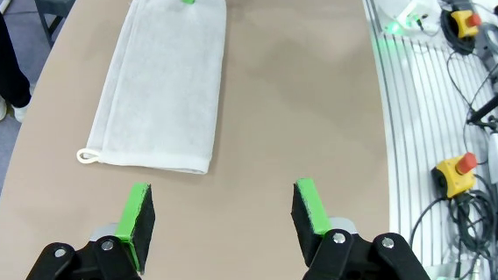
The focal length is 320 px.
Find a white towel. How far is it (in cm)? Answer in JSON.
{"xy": [156, 115], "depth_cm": 47.6}
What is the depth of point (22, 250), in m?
0.369
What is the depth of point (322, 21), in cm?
58.1
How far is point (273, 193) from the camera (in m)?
0.432
